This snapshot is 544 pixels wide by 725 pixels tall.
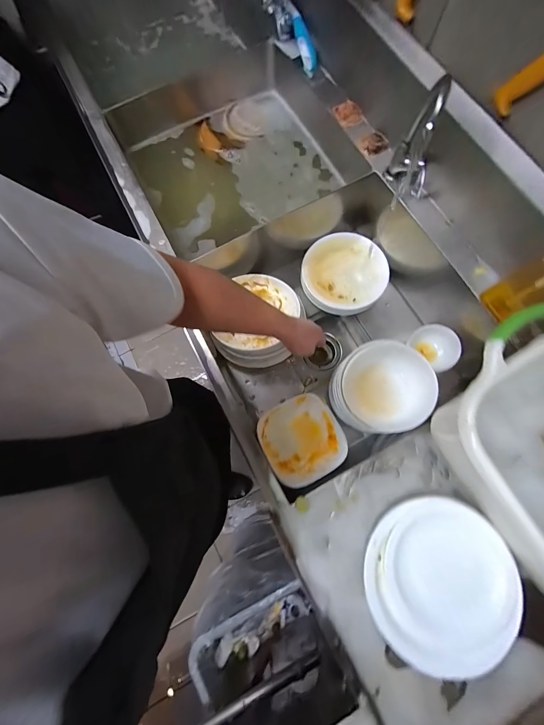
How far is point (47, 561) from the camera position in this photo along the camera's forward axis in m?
0.139

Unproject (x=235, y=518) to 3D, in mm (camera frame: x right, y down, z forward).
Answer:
(-164, 703, 1278)

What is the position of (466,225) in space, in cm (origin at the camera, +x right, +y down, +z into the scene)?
(42.8, -30.2, 62.2)

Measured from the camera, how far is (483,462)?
0.368 meters

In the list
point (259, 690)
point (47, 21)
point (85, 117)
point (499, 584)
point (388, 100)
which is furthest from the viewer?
point (47, 21)

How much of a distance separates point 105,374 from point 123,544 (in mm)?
107

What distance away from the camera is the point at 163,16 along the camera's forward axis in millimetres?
1007

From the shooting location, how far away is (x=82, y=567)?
6.04 inches

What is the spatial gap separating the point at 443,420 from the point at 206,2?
1570 millimetres

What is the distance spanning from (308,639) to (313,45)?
160.9 cm

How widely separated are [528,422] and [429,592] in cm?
29.7

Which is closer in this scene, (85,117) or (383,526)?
(383,526)

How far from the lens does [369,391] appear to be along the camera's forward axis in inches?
24.58

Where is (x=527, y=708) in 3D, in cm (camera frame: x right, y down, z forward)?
(38.6, 52.4, 42.8)

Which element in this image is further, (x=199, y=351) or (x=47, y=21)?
(x=47, y=21)

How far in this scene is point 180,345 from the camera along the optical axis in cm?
142.5

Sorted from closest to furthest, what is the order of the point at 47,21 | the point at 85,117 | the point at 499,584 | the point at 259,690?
the point at 499,584 < the point at 259,690 < the point at 85,117 < the point at 47,21

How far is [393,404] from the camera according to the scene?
0.587 metres

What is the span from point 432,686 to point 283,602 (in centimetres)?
47.2

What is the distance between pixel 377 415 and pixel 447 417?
14.1 cm

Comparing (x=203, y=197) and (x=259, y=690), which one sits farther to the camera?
(x=203, y=197)

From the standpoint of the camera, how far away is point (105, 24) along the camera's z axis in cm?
98.5

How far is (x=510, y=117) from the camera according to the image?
18.29 inches
